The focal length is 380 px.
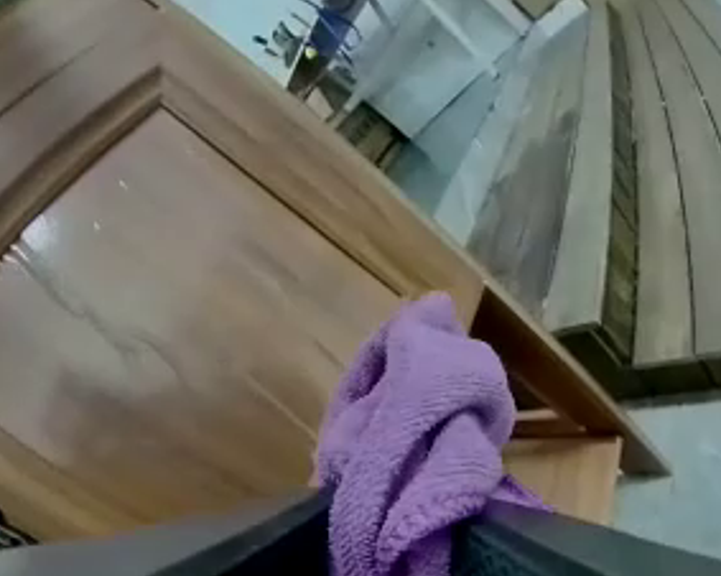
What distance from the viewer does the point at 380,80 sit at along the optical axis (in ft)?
7.06

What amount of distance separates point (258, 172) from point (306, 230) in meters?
0.04

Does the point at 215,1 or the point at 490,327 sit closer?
the point at 490,327

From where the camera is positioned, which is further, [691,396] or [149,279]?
[691,396]

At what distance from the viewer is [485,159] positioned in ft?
3.21

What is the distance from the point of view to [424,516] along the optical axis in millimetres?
72

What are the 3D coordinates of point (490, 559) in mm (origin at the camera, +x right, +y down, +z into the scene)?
(25, 55, 64)

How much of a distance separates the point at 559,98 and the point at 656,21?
0.60 meters

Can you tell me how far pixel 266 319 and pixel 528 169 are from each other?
0.81 m

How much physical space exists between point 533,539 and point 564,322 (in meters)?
0.43

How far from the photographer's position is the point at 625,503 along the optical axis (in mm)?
381

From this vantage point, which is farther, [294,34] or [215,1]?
[215,1]

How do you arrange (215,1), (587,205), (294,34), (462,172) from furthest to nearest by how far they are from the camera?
(215,1) → (294,34) → (462,172) → (587,205)

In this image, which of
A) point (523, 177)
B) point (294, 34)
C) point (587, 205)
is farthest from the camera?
point (294, 34)

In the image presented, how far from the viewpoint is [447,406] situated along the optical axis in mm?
89

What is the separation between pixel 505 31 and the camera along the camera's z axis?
1619 mm

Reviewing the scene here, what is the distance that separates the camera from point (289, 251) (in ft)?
0.69

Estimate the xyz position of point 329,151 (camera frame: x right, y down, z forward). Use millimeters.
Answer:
(-19, -83, 228)

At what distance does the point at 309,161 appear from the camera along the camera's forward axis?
219 mm

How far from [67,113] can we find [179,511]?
7.77 inches

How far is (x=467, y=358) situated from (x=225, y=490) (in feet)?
0.44

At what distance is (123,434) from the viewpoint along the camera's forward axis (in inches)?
5.79

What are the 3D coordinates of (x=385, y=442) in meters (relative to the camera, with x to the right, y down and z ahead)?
(0.006, 0.036, 0.084)
